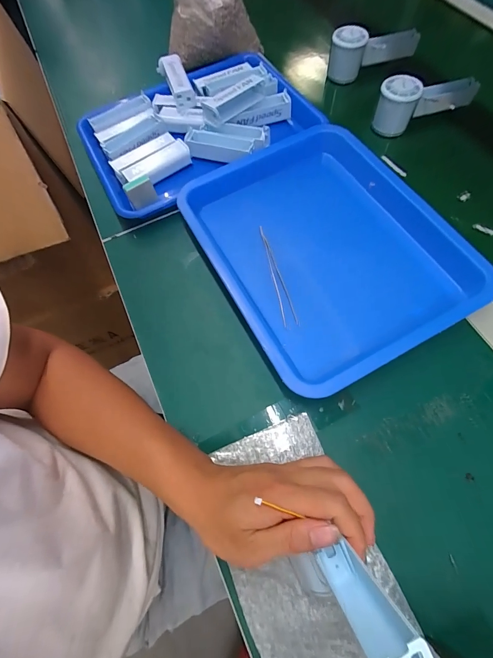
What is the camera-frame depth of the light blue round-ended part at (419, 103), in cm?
47.7
